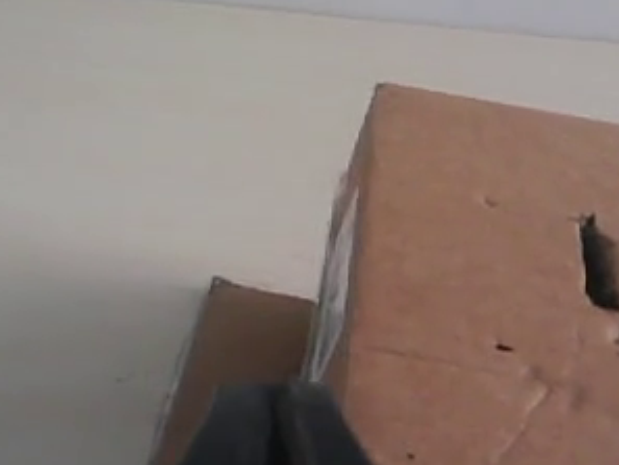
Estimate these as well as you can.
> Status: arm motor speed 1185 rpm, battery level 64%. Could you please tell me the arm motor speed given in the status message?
The arm motor speed is 1185 rpm.
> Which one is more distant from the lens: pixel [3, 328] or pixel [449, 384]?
pixel [3, 328]
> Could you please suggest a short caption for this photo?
Brown cardboard boxes on a pale surface
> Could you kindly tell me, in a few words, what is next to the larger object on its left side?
A smaller brown cardboard object
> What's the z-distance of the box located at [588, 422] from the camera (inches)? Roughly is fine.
roughly 10 inches
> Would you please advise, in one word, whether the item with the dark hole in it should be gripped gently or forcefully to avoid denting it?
Gently
